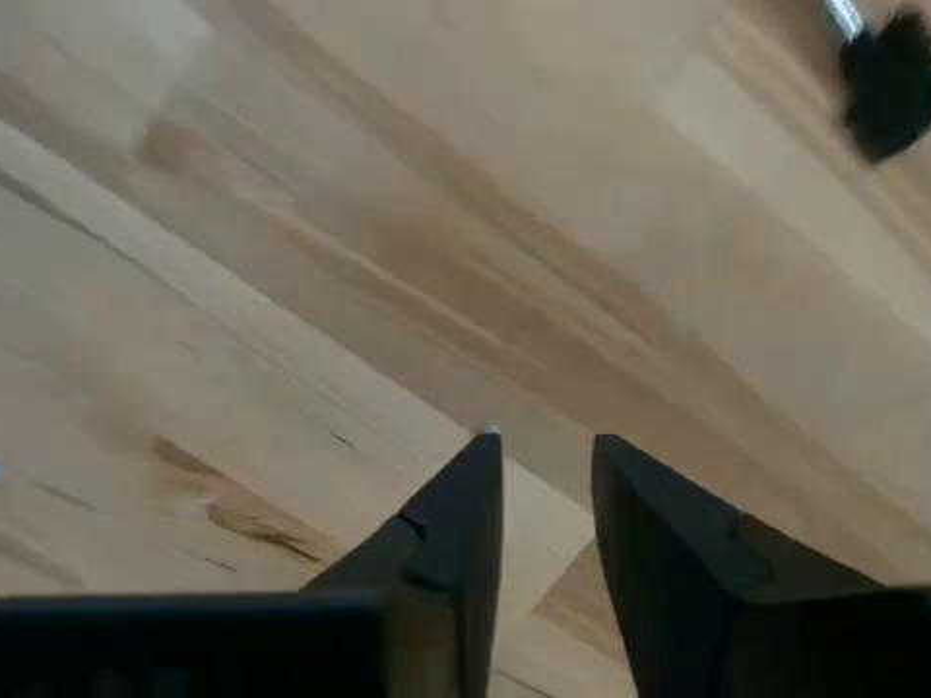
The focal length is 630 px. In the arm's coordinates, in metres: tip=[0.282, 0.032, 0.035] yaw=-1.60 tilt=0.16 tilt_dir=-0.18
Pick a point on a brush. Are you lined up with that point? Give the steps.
Brush: pixel (900, 76)
Where the gripper would land: (534, 384)
Gap right in the image ≈ 0.086 m
Gap up in the image ≈ 0.074 m
Image right, in the arm's axes = (cos(yaw), sin(yaw)) = (cos(-1.60), sin(-1.60)) = (-0.029, -1.000)
Image up, in the arm's axes = (-sin(yaw), cos(yaw)) = (1.000, -0.029)
Move = gap right × image right + gap up × image up = 0.086 × (-0.029, -1.000) + 0.074 × (1.000, -0.029) = (0.072, -0.088) m
Target = tip + move = (0.282, 0.032) + (0.072, -0.088) = (0.354, -0.056) m
Distance to move = √(0.072² + (-0.088)²) = 0.114 m
Lined up (within 0.02 m)? 0.114 ≥ 0.02, so no
